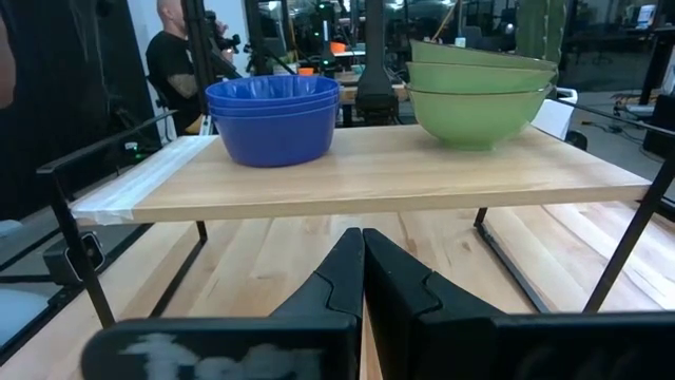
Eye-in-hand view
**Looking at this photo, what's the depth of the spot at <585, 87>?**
It's 360.8 cm away.

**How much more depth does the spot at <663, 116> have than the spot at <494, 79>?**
Around 229.9 cm, I think.

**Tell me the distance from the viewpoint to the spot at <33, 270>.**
Looks like 43.7 cm.

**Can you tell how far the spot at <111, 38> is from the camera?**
Close to 236.3 cm.

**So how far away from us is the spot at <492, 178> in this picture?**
Looks like 24.3 cm.

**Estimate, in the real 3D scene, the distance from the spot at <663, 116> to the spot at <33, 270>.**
Best guess: 358.9 cm.

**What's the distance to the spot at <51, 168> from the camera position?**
It's roughly 21.9 cm from the lens.

